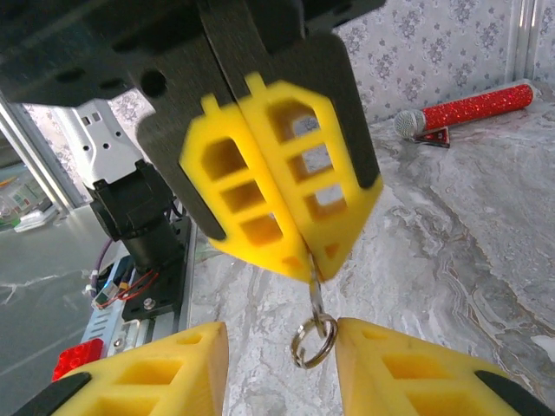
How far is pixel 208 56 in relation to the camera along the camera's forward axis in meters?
0.074

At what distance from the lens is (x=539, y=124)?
20.78 inches

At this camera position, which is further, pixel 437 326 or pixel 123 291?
pixel 123 291

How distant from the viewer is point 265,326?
1.099ft

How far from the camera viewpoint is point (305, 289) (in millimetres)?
362

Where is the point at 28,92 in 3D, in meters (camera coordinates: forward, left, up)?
(0.078, 0.058, 0.027)

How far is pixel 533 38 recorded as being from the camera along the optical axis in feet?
2.264

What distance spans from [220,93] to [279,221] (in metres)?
0.036

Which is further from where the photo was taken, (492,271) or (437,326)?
(492,271)

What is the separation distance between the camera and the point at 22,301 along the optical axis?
48.1 cm

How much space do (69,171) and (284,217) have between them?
75.3 cm

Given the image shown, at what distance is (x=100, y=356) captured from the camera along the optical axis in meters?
0.347

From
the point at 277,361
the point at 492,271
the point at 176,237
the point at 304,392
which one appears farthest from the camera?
the point at 176,237

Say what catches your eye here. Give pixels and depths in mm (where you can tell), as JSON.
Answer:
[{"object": "split ring", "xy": [312, 340]}, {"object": "red stick", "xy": [464, 108], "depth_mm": 572}]

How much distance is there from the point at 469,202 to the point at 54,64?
44.4 cm

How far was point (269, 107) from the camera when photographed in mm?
77

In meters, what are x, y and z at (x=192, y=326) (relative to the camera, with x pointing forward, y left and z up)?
(0.360, 0.092, -0.126)

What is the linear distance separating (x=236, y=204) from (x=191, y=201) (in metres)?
0.012
